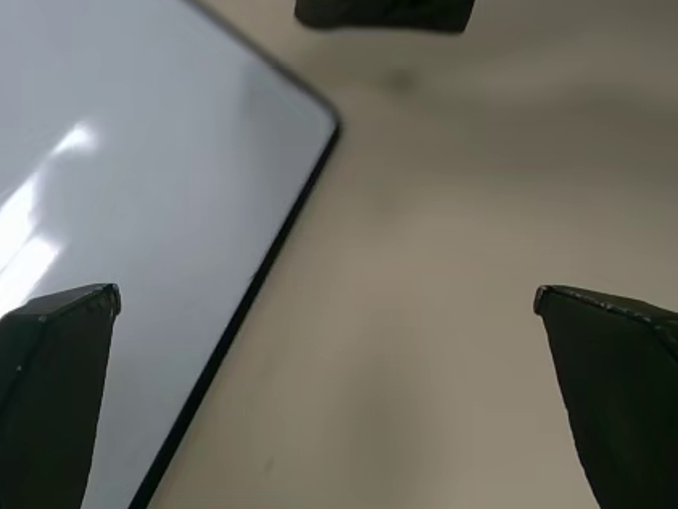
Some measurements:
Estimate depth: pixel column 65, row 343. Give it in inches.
Maybe 3.0 inches.
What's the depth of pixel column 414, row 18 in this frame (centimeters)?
The depth is 20.9 centimeters.
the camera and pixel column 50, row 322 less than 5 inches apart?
yes
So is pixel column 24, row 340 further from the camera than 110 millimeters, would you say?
no
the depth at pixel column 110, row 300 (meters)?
The depth is 0.099 meters.
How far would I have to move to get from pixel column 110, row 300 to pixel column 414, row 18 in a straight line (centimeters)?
About 15.1 centimeters.
